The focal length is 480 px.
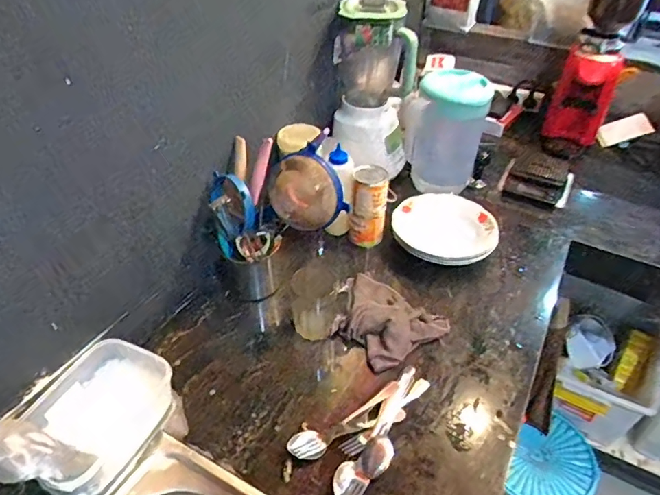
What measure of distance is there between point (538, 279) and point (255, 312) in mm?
580

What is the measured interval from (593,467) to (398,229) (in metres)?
0.896

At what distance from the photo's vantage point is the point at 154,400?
730mm

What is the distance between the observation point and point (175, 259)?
841 mm

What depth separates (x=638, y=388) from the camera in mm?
1378

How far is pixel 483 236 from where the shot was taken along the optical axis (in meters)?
1.018

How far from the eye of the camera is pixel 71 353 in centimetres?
70.8

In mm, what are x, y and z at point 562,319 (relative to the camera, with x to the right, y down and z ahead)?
(564, 176, 1172)

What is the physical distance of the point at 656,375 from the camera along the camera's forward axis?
1404 mm

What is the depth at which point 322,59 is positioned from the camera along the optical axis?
1052mm

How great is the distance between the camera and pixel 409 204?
104.1cm

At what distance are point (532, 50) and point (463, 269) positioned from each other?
0.817m

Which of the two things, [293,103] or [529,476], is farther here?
[529,476]

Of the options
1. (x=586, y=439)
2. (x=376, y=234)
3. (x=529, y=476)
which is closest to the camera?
(x=376, y=234)

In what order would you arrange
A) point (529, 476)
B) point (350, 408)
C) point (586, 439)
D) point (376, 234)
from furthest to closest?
point (586, 439)
point (529, 476)
point (376, 234)
point (350, 408)

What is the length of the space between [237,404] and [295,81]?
0.687 metres

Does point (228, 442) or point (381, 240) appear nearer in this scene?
point (228, 442)

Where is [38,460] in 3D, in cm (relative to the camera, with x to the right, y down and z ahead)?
(-34.1, 25.0, 56.5)

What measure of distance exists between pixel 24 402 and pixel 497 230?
87.8 cm

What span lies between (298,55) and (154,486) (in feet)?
2.772

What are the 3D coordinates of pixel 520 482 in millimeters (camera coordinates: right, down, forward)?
(501, 618, 1269)

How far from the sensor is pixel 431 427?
0.718 m

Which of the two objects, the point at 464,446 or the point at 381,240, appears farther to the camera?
the point at 381,240
